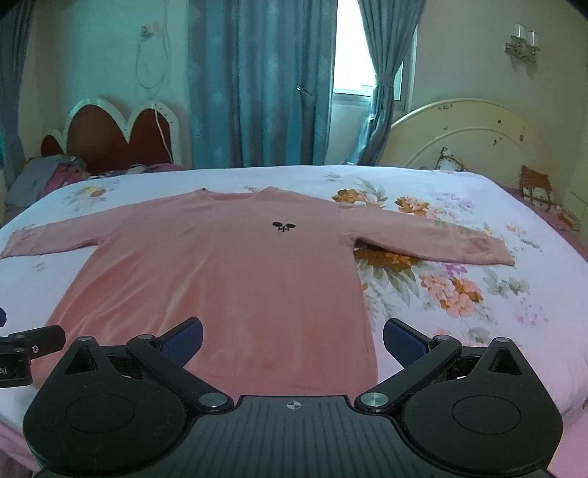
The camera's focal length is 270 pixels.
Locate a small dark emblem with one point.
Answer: [283, 227]
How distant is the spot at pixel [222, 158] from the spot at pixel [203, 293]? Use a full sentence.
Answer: The spot at pixel [203, 293] and the spot at pixel [222, 158] are 140.2 centimeters apart.
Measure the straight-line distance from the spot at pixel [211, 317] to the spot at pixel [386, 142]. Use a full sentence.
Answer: The Euclidean distance from the spot at pixel [211, 317] to the spot at pixel [386, 142] measures 153.4 centimeters.
